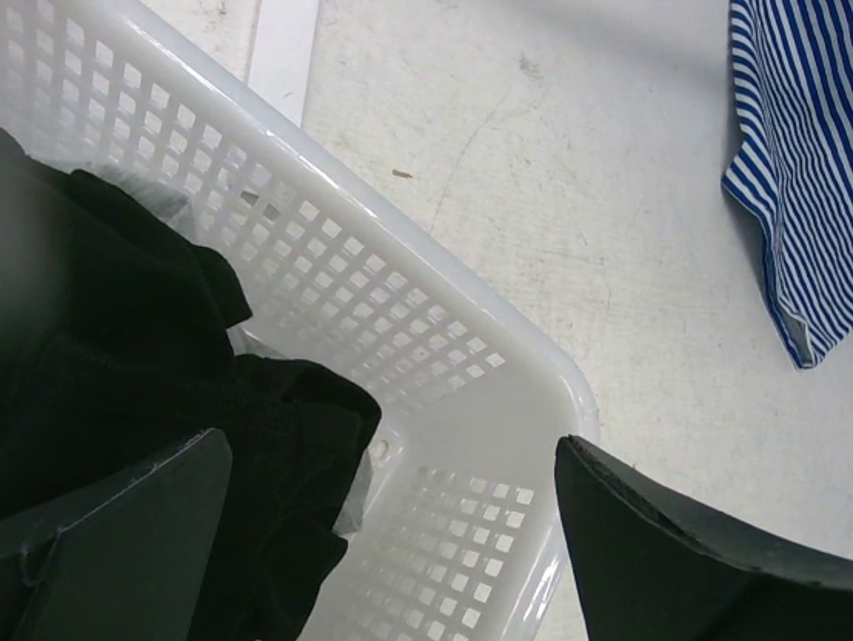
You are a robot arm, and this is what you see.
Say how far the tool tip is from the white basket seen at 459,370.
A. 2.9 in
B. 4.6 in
B. 4.6 in
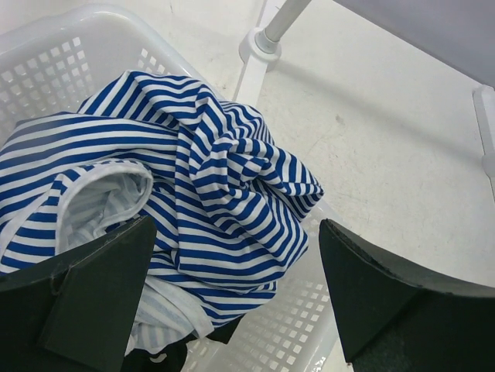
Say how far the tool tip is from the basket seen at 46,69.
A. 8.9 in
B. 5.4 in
A. 8.9 in
